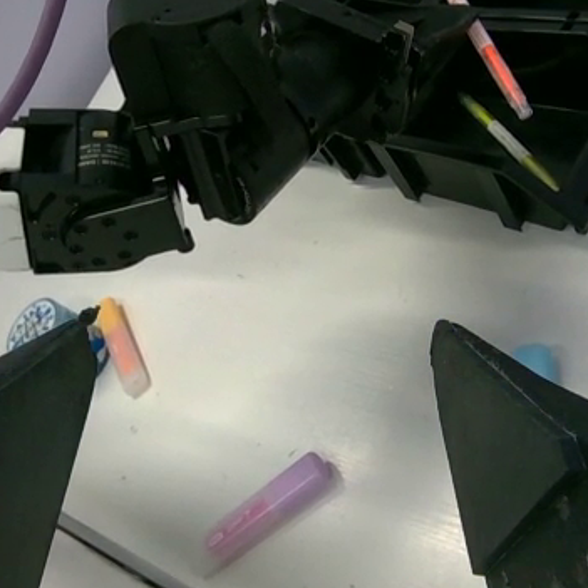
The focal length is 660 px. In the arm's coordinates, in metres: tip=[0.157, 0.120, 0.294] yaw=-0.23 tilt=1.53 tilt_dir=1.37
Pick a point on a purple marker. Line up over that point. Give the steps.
Purple marker: pixel (307, 479)
Where the gripper would land: (572, 567)
Offset right in the picture ≈ -0.147 m
Offset up in the picture ≈ 0.065 m
Picture right, in the arm's axes = (cos(yaw), sin(yaw)) = (cos(-0.23), sin(-0.23)) = (0.974, -0.228)
Picture up, in the arm's axes = (-sin(yaw), cos(yaw)) = (0.228, 0.974)
Move = offset right × picture right + offset up × picture up = -0.147 × (0.974, -0.228) + 0.065 × (0.228, 0.974) = (-0.128, 0.097) m
Goal = tip + move = (0.157, 0.120) + (-0.128, 0.097) = (0.029, 0.217) m
Length of the move = √((-0.128)² + 0.097²) = 0.161 m
Lined up before moving (within 0.02 m)? 0.161 ≥ 0.02, so no
